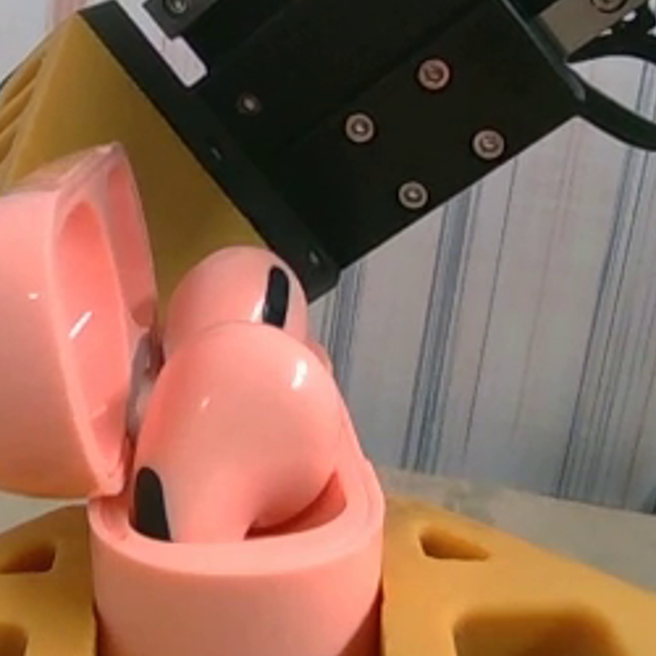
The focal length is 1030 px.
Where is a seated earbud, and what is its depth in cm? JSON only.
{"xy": [242, 434], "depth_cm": 7.2}
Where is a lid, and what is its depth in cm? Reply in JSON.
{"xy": [27, 316], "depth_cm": 6.9}
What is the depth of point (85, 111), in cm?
15.1
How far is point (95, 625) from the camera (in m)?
0.070
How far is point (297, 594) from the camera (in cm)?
6.5
